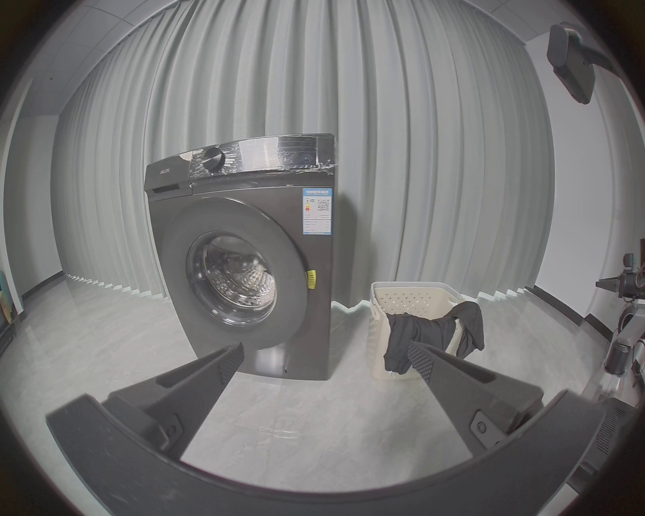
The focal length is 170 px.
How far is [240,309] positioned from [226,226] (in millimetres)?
313

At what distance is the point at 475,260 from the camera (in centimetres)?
105.7

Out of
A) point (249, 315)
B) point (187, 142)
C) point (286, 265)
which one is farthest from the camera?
point (187, 142)

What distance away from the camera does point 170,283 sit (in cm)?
45.5

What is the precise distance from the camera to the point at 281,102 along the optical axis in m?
0.709

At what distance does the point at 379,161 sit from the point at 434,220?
1.664 ft

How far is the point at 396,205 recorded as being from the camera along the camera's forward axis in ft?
2.952

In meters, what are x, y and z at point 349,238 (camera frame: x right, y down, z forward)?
(0.156, -0.110, 0.971)

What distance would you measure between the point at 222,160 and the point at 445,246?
121.1 cm

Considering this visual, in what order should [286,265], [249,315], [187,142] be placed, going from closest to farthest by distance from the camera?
[286,265] → [249,315] → [187,142]

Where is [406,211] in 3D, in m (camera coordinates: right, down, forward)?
(0.513, -0.280, 0.972)

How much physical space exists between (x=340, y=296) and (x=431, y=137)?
110.7cm

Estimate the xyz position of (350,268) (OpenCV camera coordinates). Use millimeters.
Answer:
(170, 62, 1012)

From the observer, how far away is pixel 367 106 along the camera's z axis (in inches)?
28.42

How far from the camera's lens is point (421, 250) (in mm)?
970

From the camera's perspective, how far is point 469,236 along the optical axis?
3.108ft

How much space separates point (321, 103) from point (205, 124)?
713 millimetres

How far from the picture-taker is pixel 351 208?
91.6 cm

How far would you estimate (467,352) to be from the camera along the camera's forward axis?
487mm

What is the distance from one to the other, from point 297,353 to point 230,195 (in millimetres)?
533

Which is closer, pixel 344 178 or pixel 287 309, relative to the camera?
pixel 287 309

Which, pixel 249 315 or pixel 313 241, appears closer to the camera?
pixel 313 241

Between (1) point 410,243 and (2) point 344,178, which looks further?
(1) point 410,243
